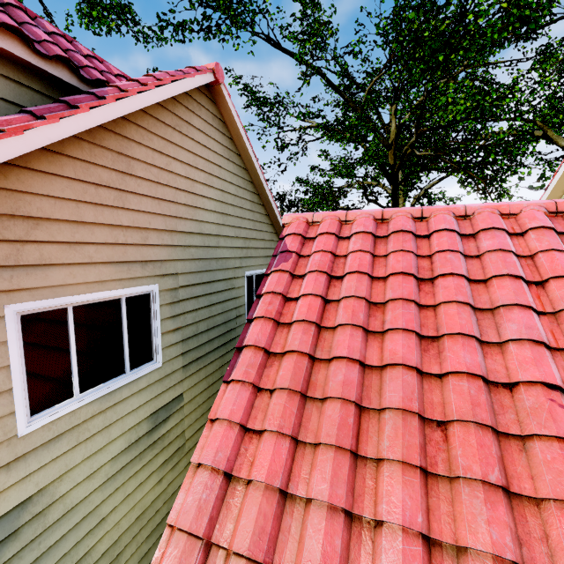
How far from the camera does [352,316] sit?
332 cm

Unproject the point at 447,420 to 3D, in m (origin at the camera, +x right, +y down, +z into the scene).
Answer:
(1.45, 1.22, 2.48)

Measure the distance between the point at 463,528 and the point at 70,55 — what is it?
6686 millimetres

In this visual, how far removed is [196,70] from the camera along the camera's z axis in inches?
202

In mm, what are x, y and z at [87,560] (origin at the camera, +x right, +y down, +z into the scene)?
(-2546, 3655, 3695)

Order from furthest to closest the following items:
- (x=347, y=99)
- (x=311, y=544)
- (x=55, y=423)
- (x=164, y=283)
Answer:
(x=347, y=99) > (x=164, y=283) > (x=55, y=423) > (x=311, y=544)

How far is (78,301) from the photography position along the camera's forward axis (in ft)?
11.4

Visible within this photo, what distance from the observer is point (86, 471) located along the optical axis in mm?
3639

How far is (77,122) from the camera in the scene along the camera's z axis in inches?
123

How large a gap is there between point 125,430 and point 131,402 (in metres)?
0.39

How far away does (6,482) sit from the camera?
9.39ft

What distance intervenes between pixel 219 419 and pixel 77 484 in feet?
7.50

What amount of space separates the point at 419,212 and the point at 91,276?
468cm

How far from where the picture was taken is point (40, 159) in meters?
3.04

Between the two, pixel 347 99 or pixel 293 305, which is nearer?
pixel 293 305

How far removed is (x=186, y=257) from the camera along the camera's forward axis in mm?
5277

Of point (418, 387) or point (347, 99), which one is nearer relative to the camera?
point (418, 387)

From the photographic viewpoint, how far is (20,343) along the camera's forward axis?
9.71ft

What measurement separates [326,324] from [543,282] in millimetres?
2431

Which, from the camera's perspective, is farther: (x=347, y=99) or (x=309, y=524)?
(x=347, y=99)

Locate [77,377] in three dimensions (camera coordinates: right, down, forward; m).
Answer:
(-2.55, 1.19, 3.52)

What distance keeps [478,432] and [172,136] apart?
224 inches

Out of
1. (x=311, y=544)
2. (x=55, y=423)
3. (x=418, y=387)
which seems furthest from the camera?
(x=55, y=423)
